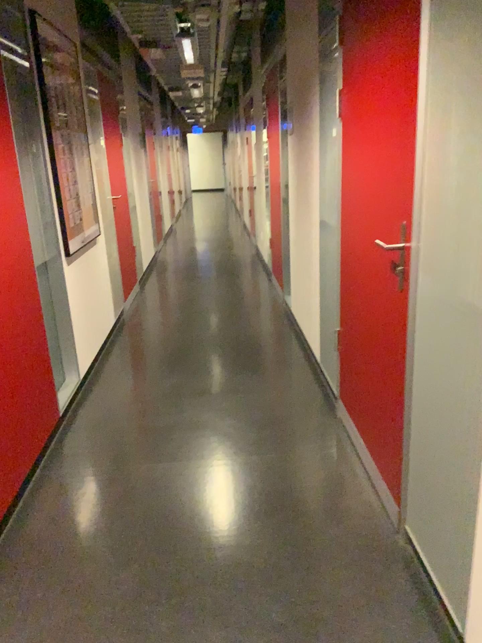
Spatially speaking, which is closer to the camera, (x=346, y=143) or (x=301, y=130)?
(x=346, y=143)

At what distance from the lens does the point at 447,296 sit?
1.42m

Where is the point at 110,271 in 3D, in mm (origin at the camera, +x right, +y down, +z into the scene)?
(-1092, -364, 4492)

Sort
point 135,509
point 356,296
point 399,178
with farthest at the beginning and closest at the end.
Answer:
point 356,296, point 135,509, point 399,178

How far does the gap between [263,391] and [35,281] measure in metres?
1.44

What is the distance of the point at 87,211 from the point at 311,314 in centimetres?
175

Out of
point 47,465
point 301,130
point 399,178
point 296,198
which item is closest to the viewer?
point 399,178

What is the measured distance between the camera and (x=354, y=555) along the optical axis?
1.88 m

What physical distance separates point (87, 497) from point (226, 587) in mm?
806

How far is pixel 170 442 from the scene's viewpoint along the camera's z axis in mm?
2693

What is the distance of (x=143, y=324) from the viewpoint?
4.70 meters

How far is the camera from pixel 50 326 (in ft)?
9.78

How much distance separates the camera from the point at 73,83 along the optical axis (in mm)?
3312

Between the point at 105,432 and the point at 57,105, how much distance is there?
6.16ft

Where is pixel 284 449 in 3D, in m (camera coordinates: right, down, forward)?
(0.21, 0.66, 2.58)

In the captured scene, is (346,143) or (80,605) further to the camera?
(346,143)

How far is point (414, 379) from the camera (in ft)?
5.50

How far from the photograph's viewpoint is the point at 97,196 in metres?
4.12

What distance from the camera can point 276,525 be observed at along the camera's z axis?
2.06 metres

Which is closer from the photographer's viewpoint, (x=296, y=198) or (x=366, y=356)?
(x=366, y=356)

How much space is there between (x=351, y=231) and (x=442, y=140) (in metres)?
0.99

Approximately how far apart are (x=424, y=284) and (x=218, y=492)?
129cm

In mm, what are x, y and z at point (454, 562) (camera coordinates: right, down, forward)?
(575, 665, 1428)
